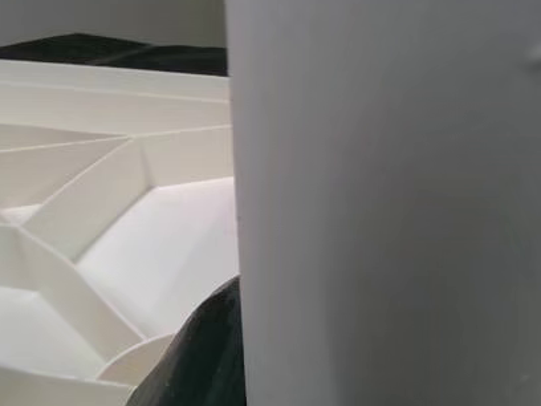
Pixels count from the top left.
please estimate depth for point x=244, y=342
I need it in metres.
Its depth is about 0.061 metres.
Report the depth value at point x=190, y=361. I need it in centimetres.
The camera is 6.3 centimetres from point x=190, y=361.
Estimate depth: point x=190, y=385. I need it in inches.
Its depth is about 2.4 inches.
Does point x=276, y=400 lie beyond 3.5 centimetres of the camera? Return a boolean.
True
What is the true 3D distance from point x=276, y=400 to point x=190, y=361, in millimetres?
Best guess: 12 millimetres.
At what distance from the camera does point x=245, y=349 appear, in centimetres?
Point x=245, y=349 sits about 6.1 centimetres away.
